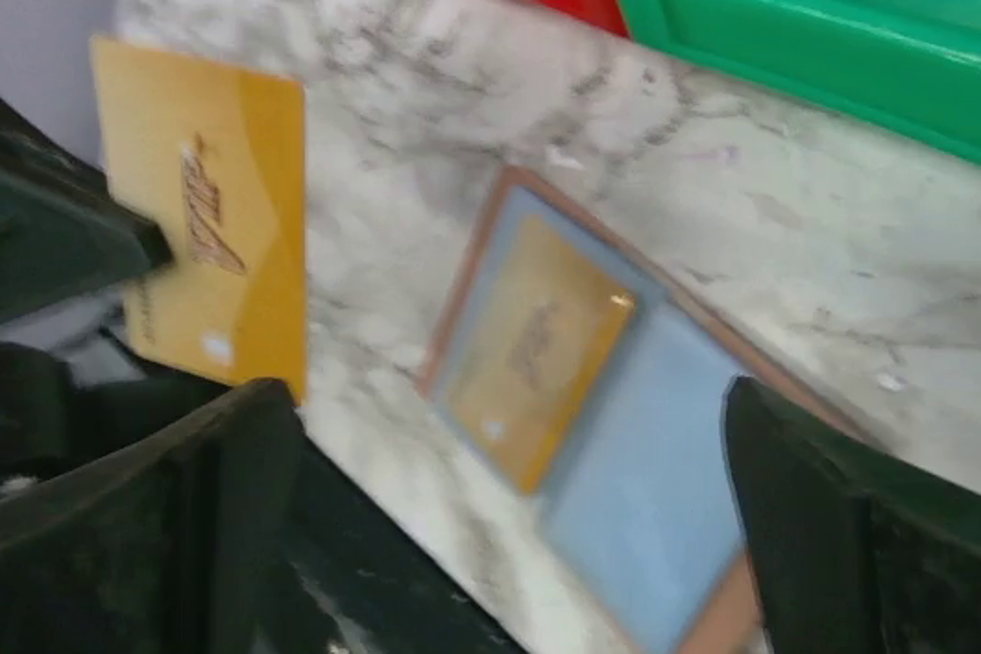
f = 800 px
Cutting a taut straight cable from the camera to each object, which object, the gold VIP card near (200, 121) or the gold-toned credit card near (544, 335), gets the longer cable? the gold-toned credit card
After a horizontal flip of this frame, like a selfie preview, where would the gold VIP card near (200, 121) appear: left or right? right
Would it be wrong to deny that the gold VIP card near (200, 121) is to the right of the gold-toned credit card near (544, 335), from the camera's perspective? no
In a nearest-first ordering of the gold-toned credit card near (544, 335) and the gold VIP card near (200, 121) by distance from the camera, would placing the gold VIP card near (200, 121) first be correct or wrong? correct
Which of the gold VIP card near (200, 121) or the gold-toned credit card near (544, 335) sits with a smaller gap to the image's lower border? the gold-toned credit card
